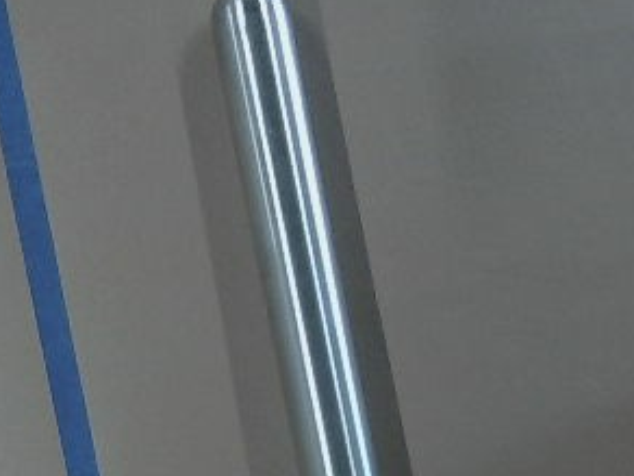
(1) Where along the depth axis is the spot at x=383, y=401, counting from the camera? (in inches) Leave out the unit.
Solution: 12.9
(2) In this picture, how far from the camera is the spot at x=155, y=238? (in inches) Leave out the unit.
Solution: 12.5
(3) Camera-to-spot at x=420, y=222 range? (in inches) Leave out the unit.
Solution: 13.1
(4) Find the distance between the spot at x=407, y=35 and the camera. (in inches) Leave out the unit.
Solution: 13.1
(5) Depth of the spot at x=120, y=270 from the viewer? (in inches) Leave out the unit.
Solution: 12.5
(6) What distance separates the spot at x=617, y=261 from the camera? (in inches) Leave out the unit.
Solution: 13.5
